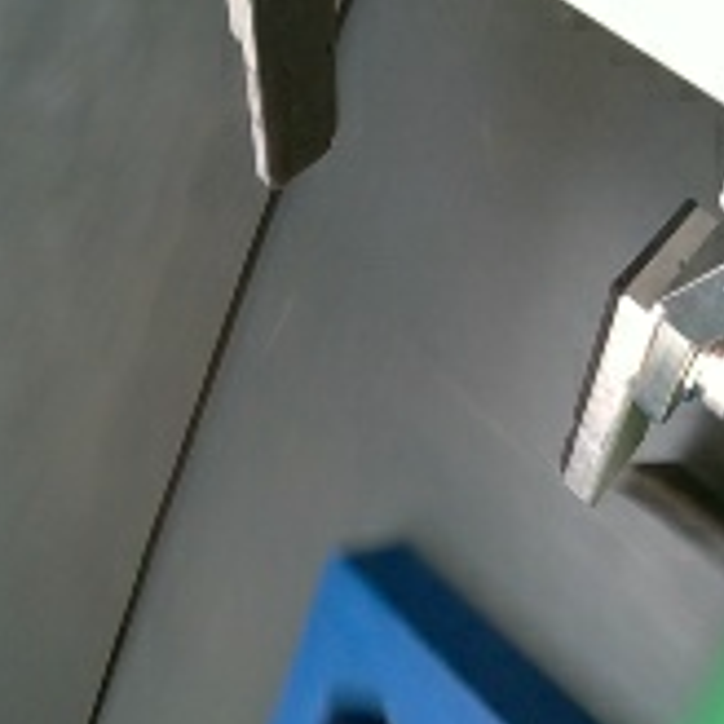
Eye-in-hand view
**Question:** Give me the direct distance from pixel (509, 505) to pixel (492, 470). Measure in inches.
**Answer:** 0.5in.

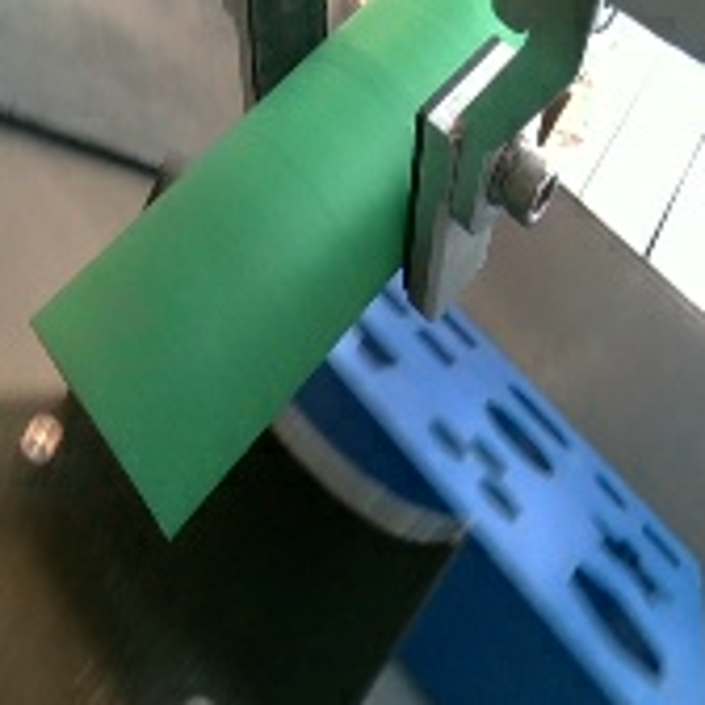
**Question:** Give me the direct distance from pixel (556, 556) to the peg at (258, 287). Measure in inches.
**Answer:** 7.5in.

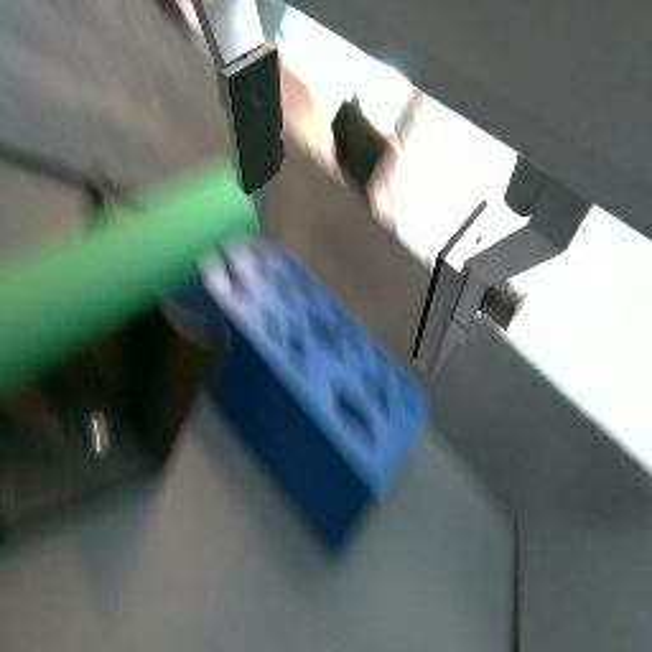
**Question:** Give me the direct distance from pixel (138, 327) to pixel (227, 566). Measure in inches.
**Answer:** 4.2in.

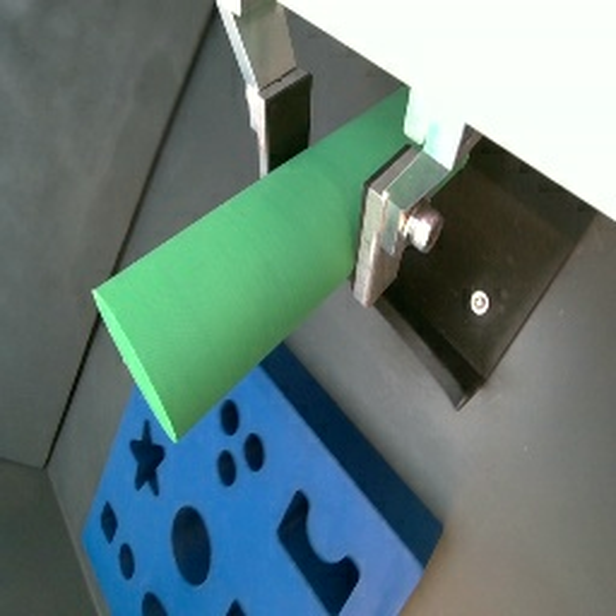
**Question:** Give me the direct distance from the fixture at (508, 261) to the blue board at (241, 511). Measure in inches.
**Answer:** 7.9in.

